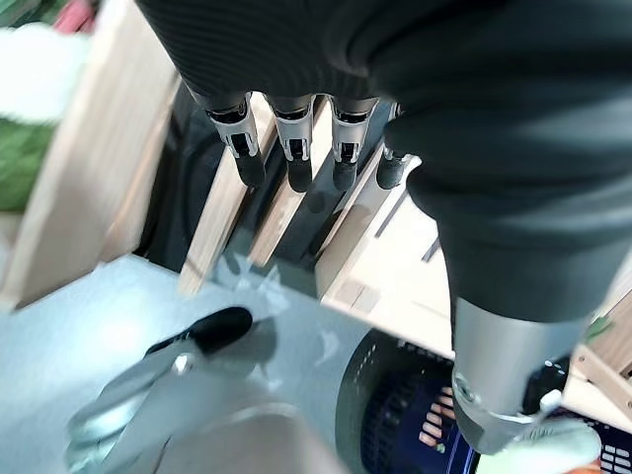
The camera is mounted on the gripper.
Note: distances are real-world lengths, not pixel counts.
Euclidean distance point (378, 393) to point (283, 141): 66.5 cm
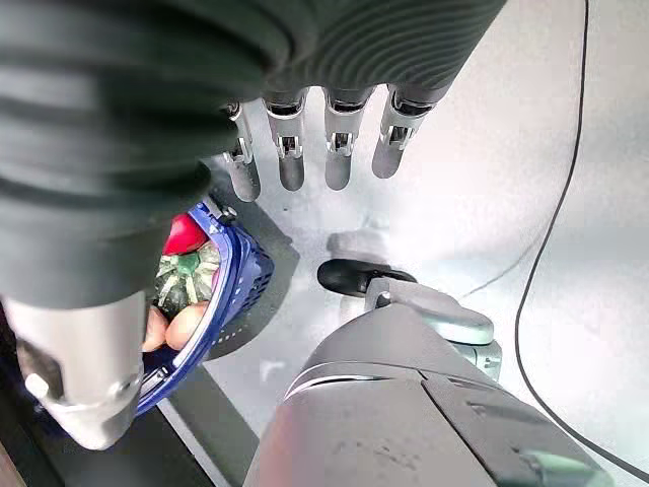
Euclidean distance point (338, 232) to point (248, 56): 56.3 cm
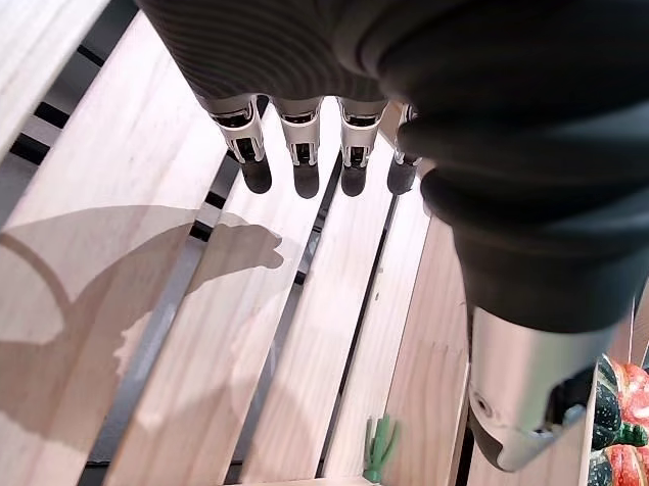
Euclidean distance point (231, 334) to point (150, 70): 13.8 cm
